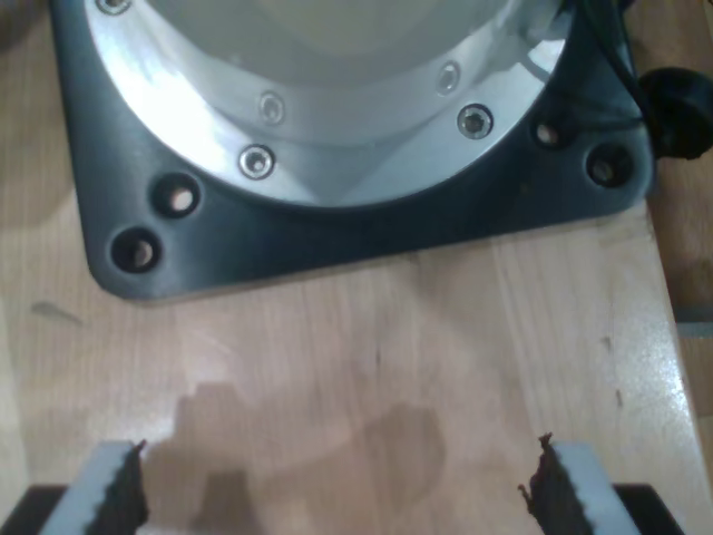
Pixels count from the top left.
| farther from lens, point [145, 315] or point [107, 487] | Point [145, 315] |
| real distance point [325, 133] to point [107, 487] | 7 centimetres |
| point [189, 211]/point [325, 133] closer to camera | Point [325, 133] |
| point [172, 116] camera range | 16 centimetres |
